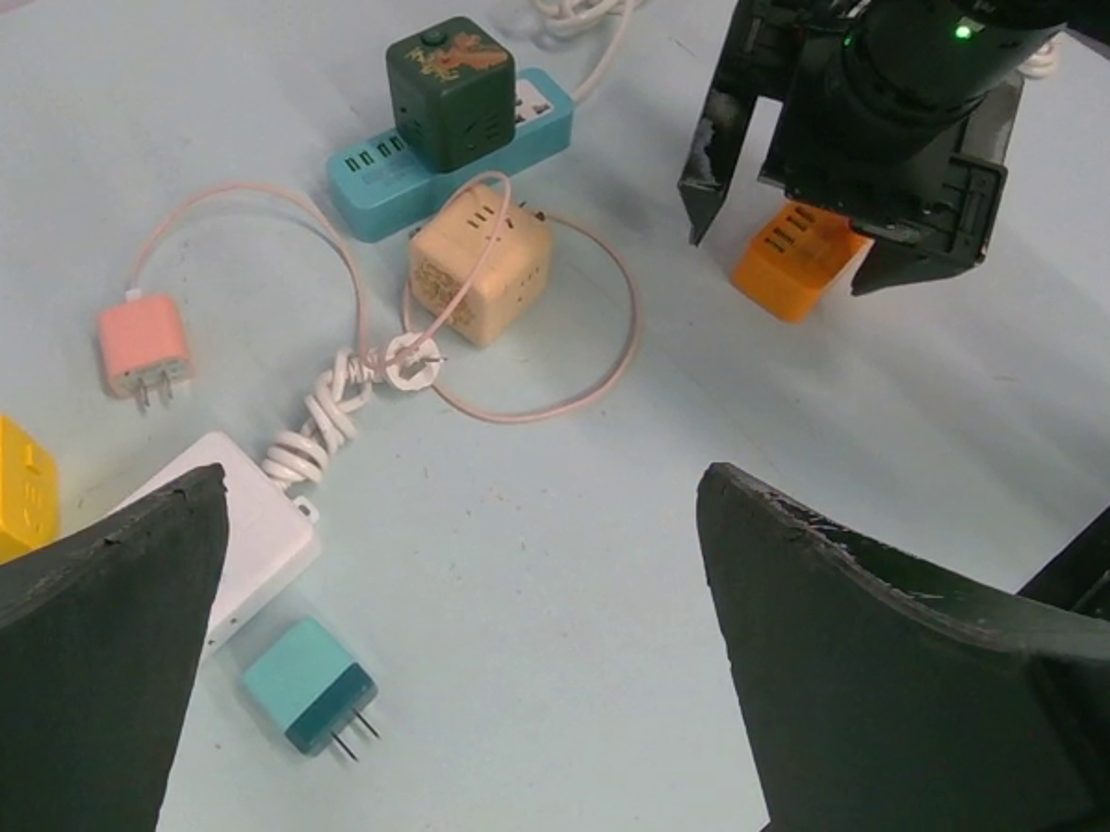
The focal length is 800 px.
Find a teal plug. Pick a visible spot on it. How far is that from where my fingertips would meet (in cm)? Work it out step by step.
Where the fingertips would meet: at (461, 489), depth ~ 14.9 cm
Teal plug: at (309, 682), depth ~ 34.0 cm
Ahead = object depth - fingertip depth = 34.0 - 14.9 = 19.1 cm
Right of the fingertips ~ -6.7 cm
Down from the fingertips ~ 10.7 cm
Distance = sqrt(ahead**2 + right**2 + down**2) = sqrt(19.1**2 + (-6.7)**2 + 10.7**2) = 22.9 cm
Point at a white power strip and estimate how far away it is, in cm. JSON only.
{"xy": [275, 545], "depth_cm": 36.4}
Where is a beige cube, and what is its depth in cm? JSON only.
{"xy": [450, 242], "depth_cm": 41.5}
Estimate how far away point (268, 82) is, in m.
0.551
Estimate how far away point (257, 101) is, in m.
0.542
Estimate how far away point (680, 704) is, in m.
0.363
